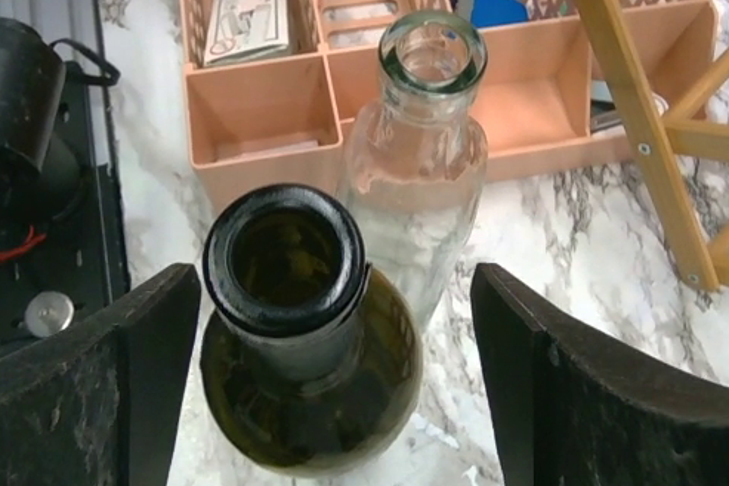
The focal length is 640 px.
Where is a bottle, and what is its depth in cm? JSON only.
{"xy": [414, 151], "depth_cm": 19.8}
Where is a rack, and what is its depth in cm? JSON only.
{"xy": [271, 110], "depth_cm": 41.1}
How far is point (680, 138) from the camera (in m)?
0.343
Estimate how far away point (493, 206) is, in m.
0.434
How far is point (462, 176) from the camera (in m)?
0.213
